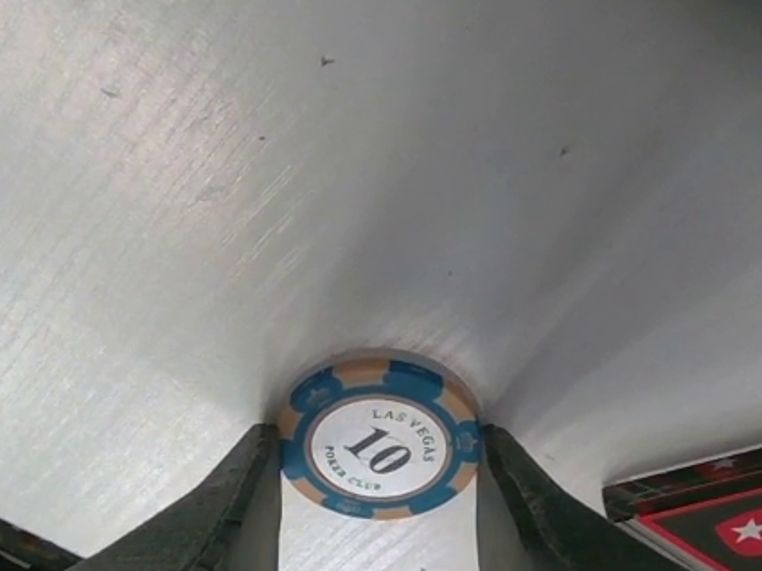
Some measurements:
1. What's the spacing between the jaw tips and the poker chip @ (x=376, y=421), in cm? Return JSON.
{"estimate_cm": 0.7}
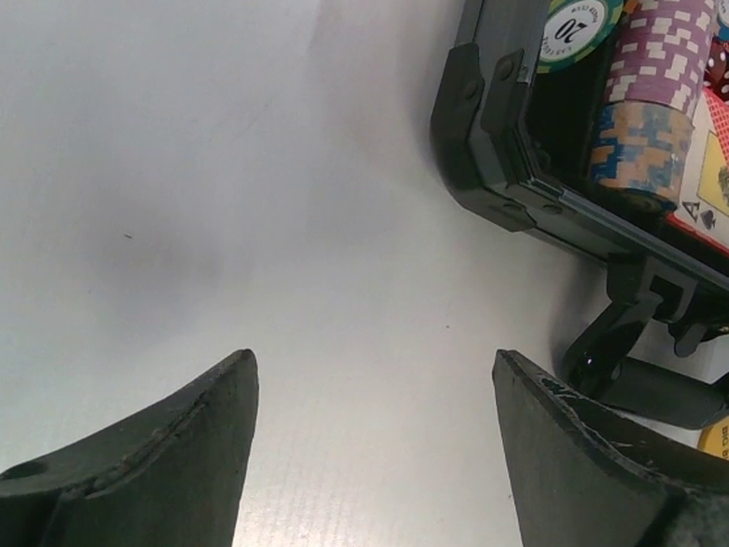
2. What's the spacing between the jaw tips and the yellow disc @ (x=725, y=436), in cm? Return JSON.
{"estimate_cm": 27.2}
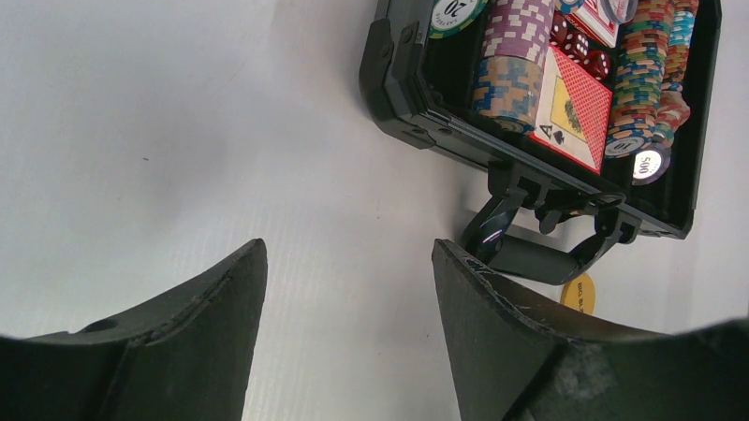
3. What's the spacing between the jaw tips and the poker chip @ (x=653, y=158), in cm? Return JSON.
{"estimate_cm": 31.9}
